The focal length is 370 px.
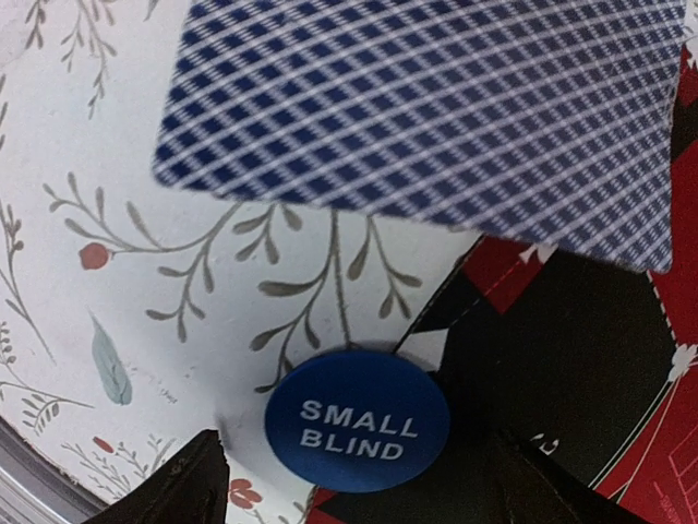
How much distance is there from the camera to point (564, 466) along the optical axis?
0.10m

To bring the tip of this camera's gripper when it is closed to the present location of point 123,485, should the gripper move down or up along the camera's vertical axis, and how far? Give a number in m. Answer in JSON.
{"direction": "down", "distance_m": 0.032}

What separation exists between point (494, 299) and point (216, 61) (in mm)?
76

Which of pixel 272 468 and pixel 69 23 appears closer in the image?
pixel 69 23

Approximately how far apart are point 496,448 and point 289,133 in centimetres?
8.7

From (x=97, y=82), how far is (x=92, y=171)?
0.02 meters

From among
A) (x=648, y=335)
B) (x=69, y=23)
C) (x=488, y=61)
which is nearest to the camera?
(x=488, y=61)

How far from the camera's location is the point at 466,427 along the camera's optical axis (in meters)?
0.09

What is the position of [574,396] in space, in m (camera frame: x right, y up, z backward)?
(0.068, -0.042, -0.094)

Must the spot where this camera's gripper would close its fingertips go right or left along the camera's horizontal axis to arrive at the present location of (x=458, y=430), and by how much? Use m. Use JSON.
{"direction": "right", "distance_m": 0.029}

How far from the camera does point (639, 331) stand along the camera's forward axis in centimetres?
8.9

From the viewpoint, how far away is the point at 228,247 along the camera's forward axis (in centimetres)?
8.1

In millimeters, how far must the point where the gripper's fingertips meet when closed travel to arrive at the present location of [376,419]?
13

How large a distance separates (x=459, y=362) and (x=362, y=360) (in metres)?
0.03

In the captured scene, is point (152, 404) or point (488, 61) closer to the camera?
point (488, 61)

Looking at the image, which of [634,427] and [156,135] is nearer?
[156,135]

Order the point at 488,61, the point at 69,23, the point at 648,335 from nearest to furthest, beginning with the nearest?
the point at 488,61 → the point at 69,23 → the point at 648,335

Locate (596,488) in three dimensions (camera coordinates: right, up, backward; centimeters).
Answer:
(10.1, -9.4, -11.0)

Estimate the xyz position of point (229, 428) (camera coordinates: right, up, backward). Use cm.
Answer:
(-3.5, -4.8, -9.5)

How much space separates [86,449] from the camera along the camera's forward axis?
9.9 cm

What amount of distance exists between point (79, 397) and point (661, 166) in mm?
161

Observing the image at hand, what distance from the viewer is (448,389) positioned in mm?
90

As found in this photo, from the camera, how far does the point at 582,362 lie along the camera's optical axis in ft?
0.30

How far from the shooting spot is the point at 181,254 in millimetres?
81

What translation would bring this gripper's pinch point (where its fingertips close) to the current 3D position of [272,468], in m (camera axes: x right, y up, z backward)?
(-0.025, -0.011, -0.006)

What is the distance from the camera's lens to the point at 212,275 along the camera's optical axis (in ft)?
0.27

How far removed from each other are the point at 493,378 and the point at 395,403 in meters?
0.03
